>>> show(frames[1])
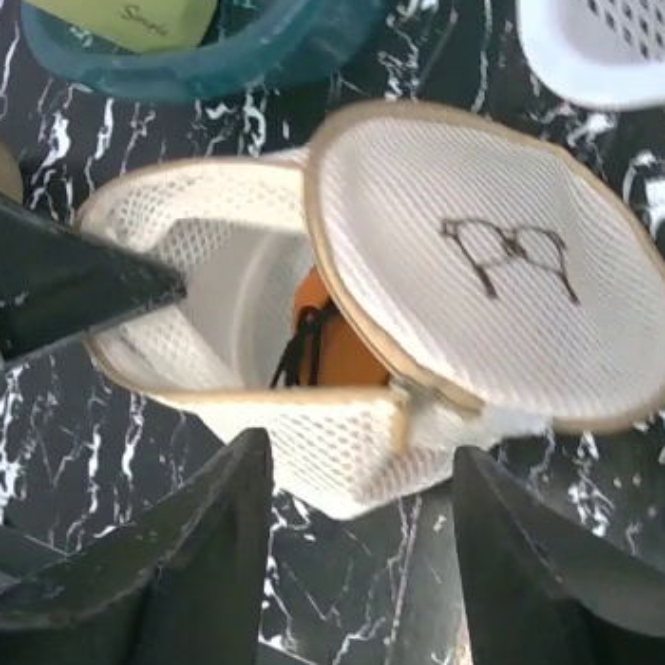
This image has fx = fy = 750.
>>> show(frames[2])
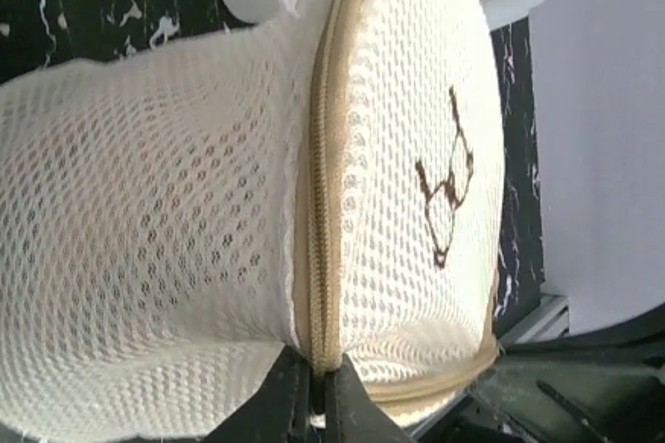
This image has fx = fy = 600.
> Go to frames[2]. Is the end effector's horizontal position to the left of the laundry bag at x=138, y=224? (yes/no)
No
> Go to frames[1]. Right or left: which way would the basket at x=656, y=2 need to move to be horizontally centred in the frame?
Left
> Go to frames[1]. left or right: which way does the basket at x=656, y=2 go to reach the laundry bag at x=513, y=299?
Left
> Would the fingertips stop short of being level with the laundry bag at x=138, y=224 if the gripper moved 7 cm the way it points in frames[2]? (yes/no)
No
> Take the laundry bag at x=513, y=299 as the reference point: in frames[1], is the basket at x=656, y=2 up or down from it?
Up
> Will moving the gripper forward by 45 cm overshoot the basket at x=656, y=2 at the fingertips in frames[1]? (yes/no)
Yes
